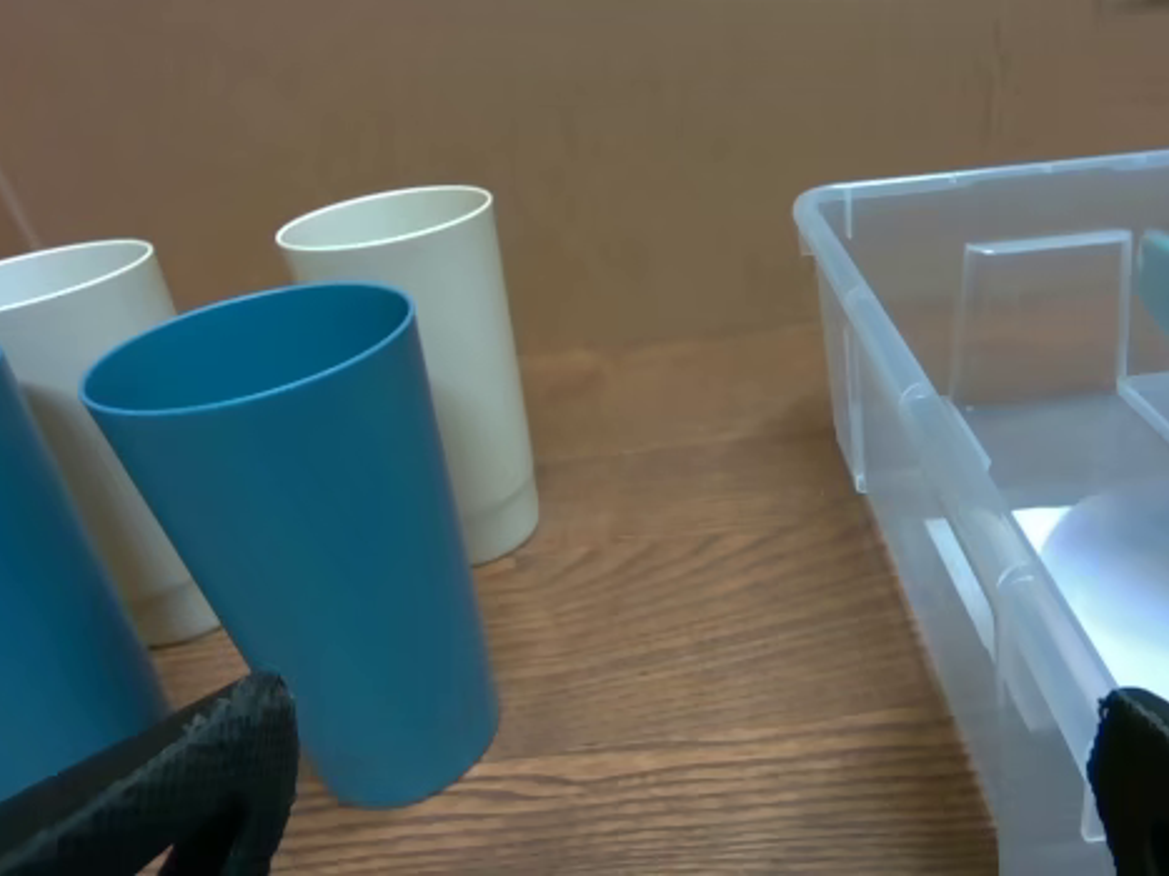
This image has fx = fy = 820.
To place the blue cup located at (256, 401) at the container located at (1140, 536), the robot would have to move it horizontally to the right in the image.
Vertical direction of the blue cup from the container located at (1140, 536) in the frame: up
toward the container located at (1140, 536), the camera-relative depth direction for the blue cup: farther
